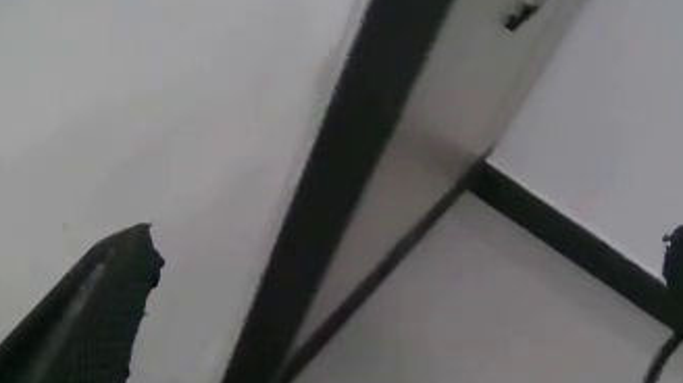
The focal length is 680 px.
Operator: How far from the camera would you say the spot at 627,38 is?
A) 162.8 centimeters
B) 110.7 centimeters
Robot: B
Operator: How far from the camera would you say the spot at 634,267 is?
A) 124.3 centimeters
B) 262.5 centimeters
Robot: A
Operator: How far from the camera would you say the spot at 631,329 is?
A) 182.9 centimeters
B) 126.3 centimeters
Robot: B
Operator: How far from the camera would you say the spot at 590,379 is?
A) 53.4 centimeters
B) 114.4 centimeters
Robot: B
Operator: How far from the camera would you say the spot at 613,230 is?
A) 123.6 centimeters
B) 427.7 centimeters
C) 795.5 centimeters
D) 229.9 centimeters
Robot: A
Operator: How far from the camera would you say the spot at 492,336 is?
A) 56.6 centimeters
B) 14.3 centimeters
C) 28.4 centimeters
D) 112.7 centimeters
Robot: D
